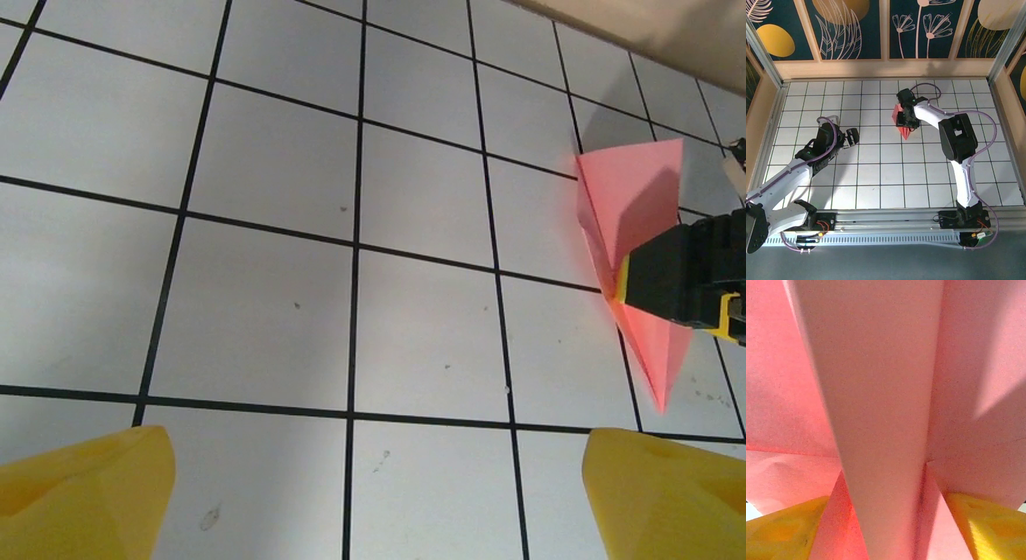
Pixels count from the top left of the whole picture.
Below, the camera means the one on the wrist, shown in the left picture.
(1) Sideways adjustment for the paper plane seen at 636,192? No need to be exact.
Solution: 20 centimetres to the right
